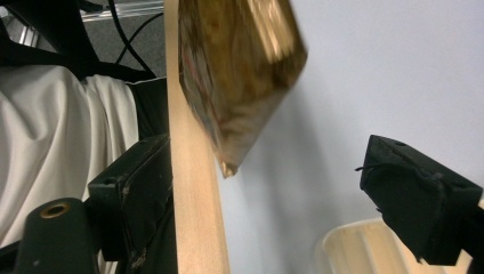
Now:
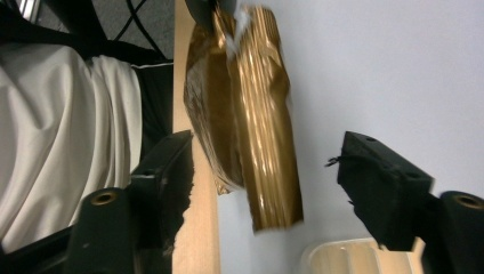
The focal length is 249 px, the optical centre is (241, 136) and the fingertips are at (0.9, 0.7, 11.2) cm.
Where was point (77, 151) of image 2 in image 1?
[72, 161]
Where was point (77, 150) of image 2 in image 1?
[73, 158]
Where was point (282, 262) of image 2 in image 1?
[297, 256]
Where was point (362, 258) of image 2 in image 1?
[378, 240]
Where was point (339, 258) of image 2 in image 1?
[355, 241]
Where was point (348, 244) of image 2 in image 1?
[362, 226]
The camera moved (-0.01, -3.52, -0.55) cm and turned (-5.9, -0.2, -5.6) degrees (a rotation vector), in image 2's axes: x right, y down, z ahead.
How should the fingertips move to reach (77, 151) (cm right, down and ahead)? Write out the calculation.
In image 1: (72, 161)
Lens distortion: small
Corrected for the turn = (72, 161) rotated by (5.9, 0.2, 5.6) degrees = (73, 119)
Disparity in y = 119 − 151 = -32 px
Pixels from centre = 119 − 136 = -17 px
Depth = (focal length × move down − pixels from centre × move ahead) ÷ disparity = (249 × (-3.52) − (-17) × (-0.55)) ÷ (-32) = (-876.48 − 9.35) ÷ (-32) = -885.83 ÷ (-32) = 27.7 cm
Right of the camera ≈ -18.5 cm
Down from the camera ≈ 1.6 cm
Offset = (right, down, depth) − fingertips = (-18.5, 1.6, 27.7) − (0.9, 0.7, 11.2) = (-19.4, 0.9, 16.5) cm
If I closed now, would that point be between the fingertips? no
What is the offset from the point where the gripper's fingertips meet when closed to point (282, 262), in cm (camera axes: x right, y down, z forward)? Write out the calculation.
In image 1: (297, 256)
Lens distortion: small
Corrected for the turn = (297, 256) rotated by (5.9, 0.2, 5.6) degrees = (285, 231)
Disparity in y = 231 − 262 = -31 px
Pixels from centre = 231 − 136 = 95 px
Depth = (focal length × move down − pixels from centre × move ahead) ÷ disparity = (249 × (-3.52) − 95 × (-0.55)) ÷ (-31) = (-876.48 − (-52.25)) ÷ (-31) = -824.23 ÷ (-31) = 26.6 cm
Right of the camera = (x − centre x) × depth ÷ focal length = (282 − 241) × 26.6 ÷ 249 = 4.4 cm
Down from the camera = (y − centre y) × depth ÷ focal length = (262 − 136) × 26.6 ÷ 249 = 13.5 cm
Offset = (right, down, depth) − fingertips = (4.4, 13.5, 26.6) − (0.9, 0.7, 11.2) = (3.5, 12.8, 15.4) cm
If I closed now, would that point be between the fingertips? no
